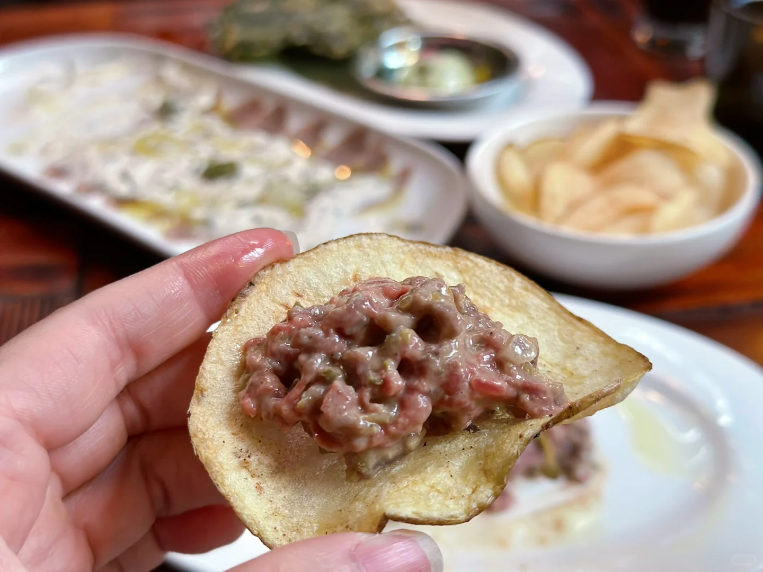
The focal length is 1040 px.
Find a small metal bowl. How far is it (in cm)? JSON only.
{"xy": [421, 47], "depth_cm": 50.7}
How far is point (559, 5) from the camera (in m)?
0.584
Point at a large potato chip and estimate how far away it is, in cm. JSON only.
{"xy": [436, 467], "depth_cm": 19.1}
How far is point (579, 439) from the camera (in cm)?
28.4
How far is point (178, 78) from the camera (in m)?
0.471
